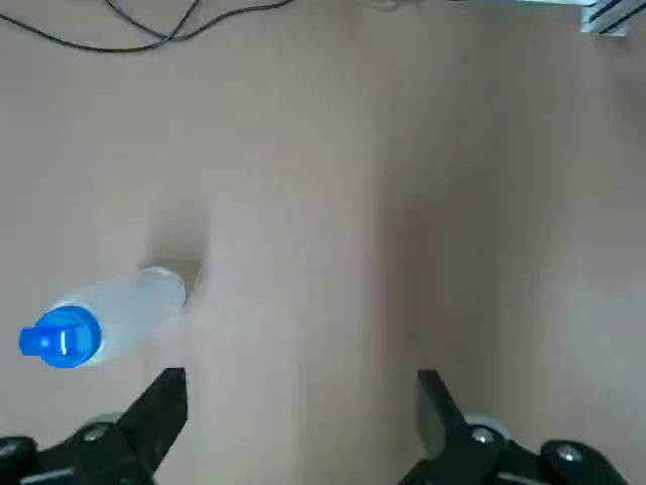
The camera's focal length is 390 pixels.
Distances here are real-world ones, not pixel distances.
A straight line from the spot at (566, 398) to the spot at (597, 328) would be 12.9 centimetres long.
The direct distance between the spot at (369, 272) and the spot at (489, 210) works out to 21.9 centimetres.
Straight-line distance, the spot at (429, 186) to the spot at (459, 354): 28.2 centimetres.
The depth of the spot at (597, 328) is 65.5 centimetres.
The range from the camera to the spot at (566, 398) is 66.1 centimetres.
